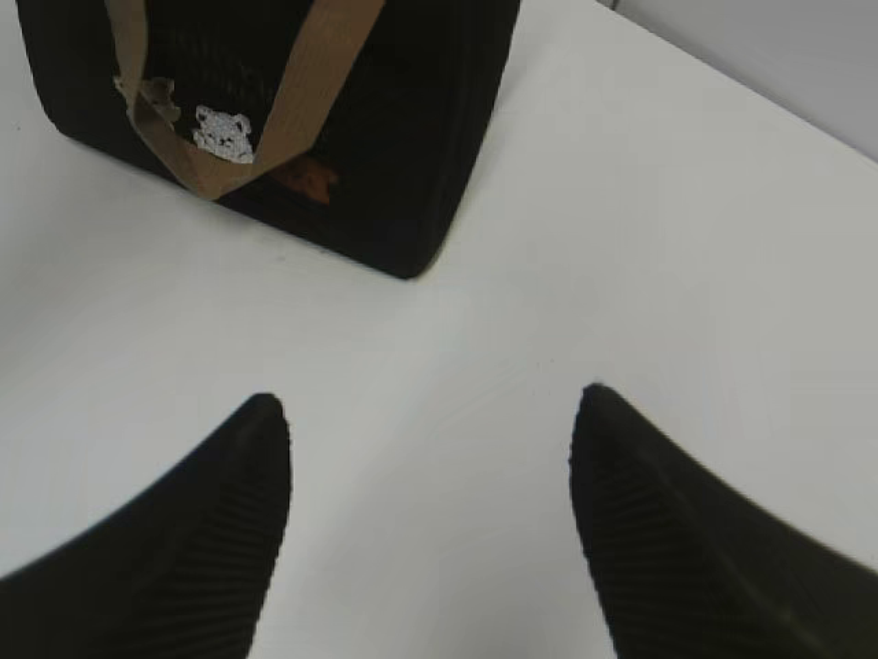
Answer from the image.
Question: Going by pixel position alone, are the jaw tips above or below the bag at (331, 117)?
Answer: below

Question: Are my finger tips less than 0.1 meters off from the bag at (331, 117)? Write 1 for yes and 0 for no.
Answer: 0

